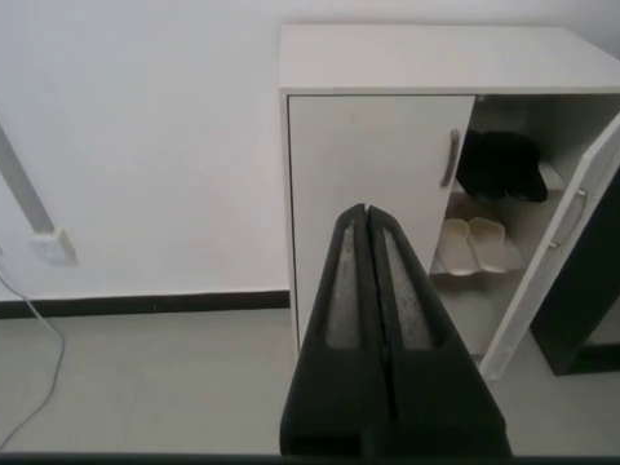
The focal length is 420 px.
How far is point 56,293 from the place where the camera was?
1.105 meters

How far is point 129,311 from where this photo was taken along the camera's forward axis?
1145 millimetres

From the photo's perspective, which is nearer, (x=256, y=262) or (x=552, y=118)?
(x=552, y=118)

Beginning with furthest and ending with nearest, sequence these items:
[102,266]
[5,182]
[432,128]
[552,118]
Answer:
1. [102,266]
2. [5,182]
3. [552,118]
4. [432,128]

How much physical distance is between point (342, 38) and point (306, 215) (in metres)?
0.272

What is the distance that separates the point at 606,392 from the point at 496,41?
0.882 m

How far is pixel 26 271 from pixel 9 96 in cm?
46.1

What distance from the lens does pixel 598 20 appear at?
2.344 ft

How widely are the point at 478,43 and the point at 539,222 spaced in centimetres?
35.1

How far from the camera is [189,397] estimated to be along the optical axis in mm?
993

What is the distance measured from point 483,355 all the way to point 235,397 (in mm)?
576

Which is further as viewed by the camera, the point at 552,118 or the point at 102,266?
the point at 102,266

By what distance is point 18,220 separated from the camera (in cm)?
95.0

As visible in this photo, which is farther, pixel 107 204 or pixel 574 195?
pixel 107 204

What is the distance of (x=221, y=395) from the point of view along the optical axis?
0.995m

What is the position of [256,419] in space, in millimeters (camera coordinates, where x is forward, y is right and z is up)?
(952, -119, -415)

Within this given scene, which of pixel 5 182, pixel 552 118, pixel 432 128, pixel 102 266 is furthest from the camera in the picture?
pixel 102 266

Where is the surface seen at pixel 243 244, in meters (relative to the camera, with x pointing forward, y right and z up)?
(1.018, -0.156, -0.029)

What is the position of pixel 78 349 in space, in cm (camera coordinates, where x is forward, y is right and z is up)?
(108.8, -57.6, -29.1)

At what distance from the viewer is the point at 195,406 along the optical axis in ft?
3.205

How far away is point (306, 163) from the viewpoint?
21.87 inches

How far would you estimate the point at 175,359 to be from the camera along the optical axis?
3.485 ft

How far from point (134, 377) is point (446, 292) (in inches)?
30.49
